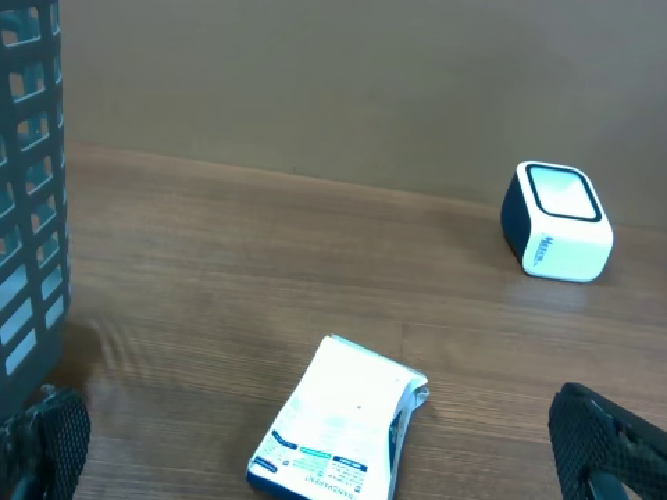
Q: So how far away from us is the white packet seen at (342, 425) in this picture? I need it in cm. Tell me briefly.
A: Approximately 26 cm.
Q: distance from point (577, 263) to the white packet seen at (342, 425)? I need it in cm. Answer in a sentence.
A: That's roughly 34 cm.
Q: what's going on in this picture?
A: a gripper is over a brown wood-look surface with a white packet, a small white and dark blue cube-like item, and part of a grey-blue basket with holes in its side.
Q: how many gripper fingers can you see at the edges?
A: two
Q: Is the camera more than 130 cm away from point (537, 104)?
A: No.
